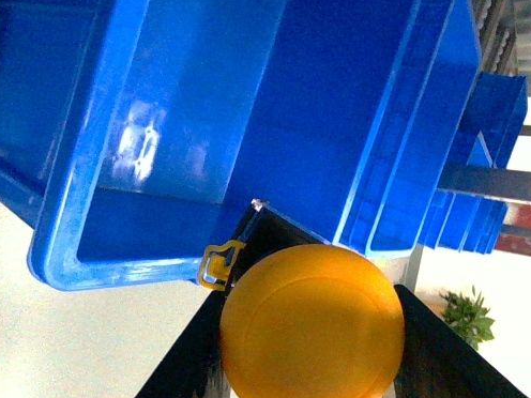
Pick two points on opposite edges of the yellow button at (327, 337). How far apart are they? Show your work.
Actual size ≈ 3.3 cm
Edges: (221, 337), (404, 337)
Size in pixels = 404 − 221 = 183 px
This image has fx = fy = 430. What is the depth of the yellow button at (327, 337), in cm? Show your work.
Depth = focal length × actual size / size in pixels = 430 × 3.3 / 183 = 7.8 cm
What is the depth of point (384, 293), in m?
0.081
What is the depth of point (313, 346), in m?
0.079
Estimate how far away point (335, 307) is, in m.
0.080
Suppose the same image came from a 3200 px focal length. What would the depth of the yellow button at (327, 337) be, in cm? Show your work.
Depth = focal length × actual size / size in pixels = 3200 × 3.3 / 183 = 57.7 cm
